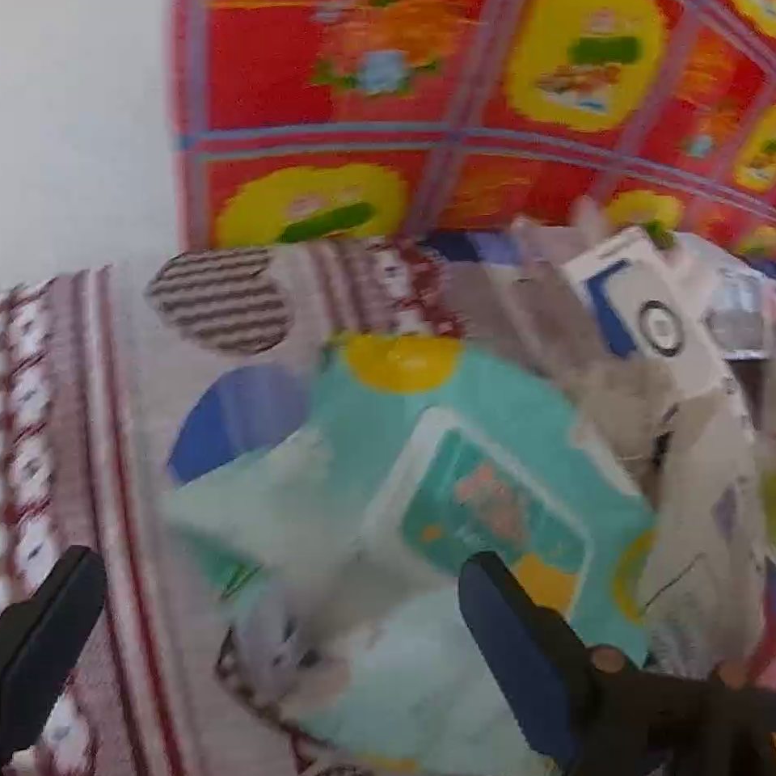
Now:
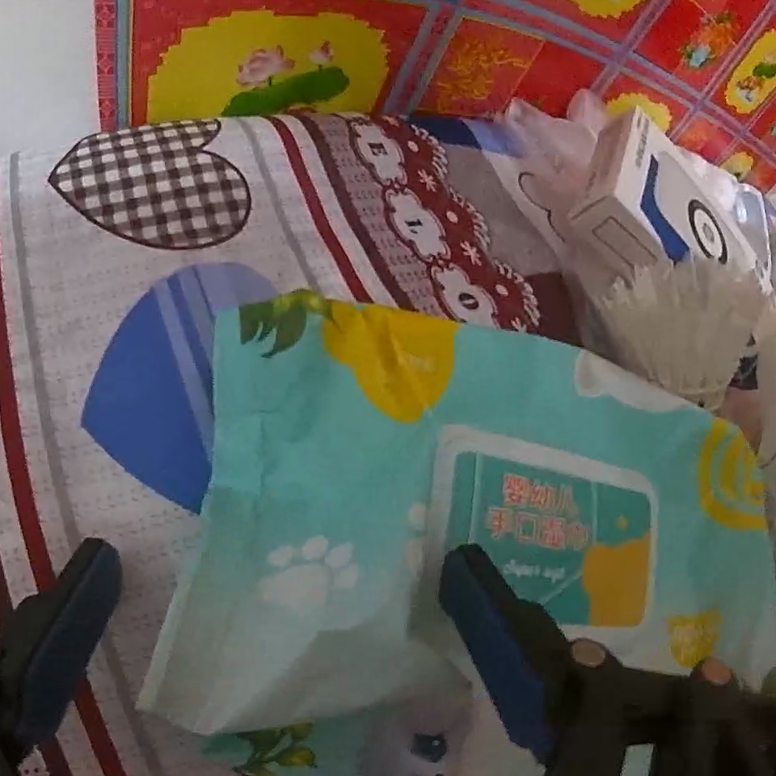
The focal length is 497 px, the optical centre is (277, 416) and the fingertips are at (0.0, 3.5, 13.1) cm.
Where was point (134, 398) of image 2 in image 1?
[201, 452]
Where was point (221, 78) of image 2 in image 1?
[274, 215]
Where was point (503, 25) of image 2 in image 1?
[502, 154]
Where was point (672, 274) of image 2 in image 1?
[618, 368]
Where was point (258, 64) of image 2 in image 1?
[301, 204]
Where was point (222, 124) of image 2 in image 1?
[274, 253]
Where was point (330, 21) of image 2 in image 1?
[354, 170]
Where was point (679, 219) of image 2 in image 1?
[629, 320]
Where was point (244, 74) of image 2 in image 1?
[291, 212]
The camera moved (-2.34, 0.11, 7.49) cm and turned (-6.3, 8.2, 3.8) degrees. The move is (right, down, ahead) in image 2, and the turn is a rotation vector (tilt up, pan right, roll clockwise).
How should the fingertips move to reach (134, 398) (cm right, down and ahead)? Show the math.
In image 1: (201, 452)
Lens distortion: small
Corrected for the turn = (201, 452) rotated by (6.3, -8.2, -3.8) degrees = (127, 405)
Disparity in x = 127 - 134 = -7 px, too small to triangulate
Estimated depth: about 13.7 cm
Right of the camera: about -4.1 cm
Down from the camera: about -0.5 cm
Offset = (right, down, depth) - fingertips = (-4.1, -0.5, 13.7) - (0.0, 3.5, 13.1) = (-4.1, -4.0, 0.6) cm
Between the fingers? no
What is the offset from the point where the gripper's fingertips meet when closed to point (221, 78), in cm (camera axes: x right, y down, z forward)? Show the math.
In image 1: (274, 215)
Lens distortion: too large to triangulate
Estimated depth: about 17.1 cm
Right of the camera: about -2.3 cm
Down from the camera: about -14.0 cm
Offset = (right, down, depth) - fingertips = (-2.3, -14.0, 17.1) - (0.0, 3.5, 13.1) = (-2.3, -17.5, 4.0) cm
Between the fingers? no
